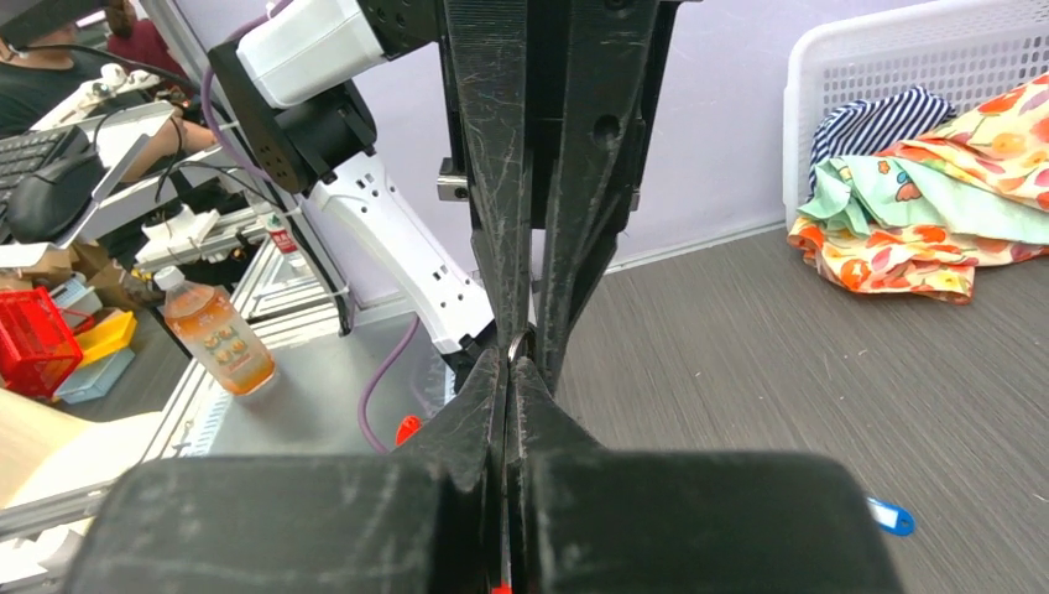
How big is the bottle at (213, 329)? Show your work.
True size ~ 20.1 cm
Opposite edges: (164, 268), (258, 386)
Size in pixels = sqrt((258 - 164)**2 + (386 - 268)**2) = 151 px
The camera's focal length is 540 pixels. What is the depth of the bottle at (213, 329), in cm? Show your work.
Distance = focal length * true size / size in pixels = 540 * 20.1 / 151 = 71.9 cm
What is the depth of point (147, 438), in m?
0.77
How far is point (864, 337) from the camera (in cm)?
56.5
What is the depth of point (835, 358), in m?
0.56
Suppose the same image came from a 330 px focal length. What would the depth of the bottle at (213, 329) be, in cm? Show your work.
Distance = focal length * true size / size in pixels = 330 * 20.1 / 151 = 43.9 cm
